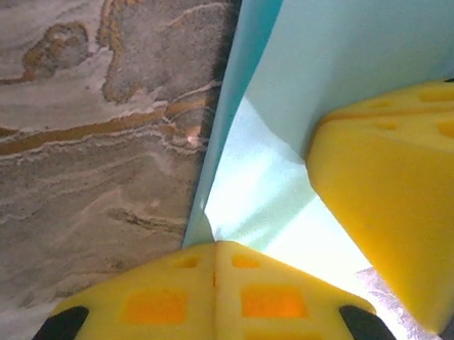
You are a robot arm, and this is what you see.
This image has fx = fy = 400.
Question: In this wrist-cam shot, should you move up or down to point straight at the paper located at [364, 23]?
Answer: Up

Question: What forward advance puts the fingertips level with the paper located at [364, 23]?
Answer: 1.6 cm

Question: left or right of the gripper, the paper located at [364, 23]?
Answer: Right

